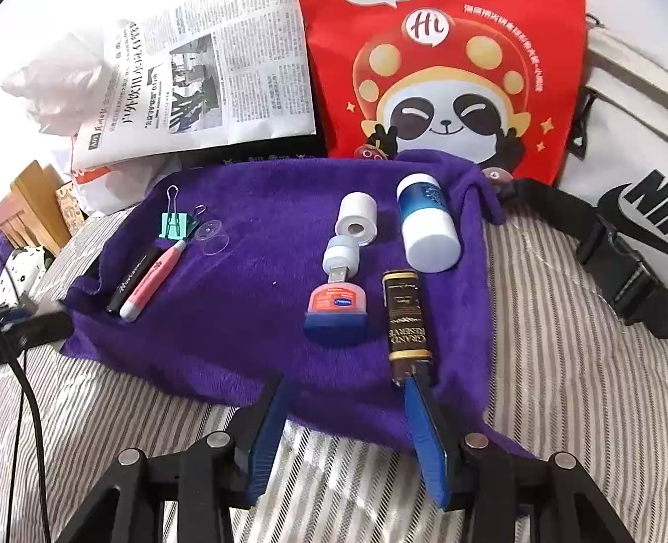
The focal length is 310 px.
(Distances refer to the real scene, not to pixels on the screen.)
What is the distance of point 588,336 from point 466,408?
0.409 ft

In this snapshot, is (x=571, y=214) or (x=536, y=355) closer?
(x=536, y=355)

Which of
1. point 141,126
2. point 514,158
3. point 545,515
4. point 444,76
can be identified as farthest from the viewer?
point 141,126

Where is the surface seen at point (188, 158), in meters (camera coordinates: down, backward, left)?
(-0.153, -0.360, 0.191)

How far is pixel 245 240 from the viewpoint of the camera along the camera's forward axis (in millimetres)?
258

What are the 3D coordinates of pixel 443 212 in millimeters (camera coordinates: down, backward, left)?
(-41, -195, -72)

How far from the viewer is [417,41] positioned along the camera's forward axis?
18.7cm

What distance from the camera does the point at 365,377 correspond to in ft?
0.53

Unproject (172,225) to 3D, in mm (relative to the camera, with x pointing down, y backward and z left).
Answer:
(-50, -280, 162)

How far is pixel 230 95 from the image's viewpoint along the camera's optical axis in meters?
0.26

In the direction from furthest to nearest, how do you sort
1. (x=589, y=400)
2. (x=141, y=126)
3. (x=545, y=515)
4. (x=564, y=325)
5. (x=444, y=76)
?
1. (x=141, y=126)
2. (x=444, y=76)
3. (x=564, y=325)
4. (x=589, y=400)
5. (x=545, y=515)

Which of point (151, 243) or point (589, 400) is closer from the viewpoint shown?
point (589, 400)

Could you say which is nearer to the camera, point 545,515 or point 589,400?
point 545,515

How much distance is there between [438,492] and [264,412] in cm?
5.7

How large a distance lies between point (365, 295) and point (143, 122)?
0.29m

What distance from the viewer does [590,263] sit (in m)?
0.18

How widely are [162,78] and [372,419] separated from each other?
14.50 inches

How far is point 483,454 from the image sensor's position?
0.06m

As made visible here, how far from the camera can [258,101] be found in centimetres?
25.5

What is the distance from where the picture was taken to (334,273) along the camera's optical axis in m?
0.20

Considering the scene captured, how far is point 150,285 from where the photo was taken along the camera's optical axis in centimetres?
23.0

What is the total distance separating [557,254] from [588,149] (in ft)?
0.34

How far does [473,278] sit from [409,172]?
4.68 inches
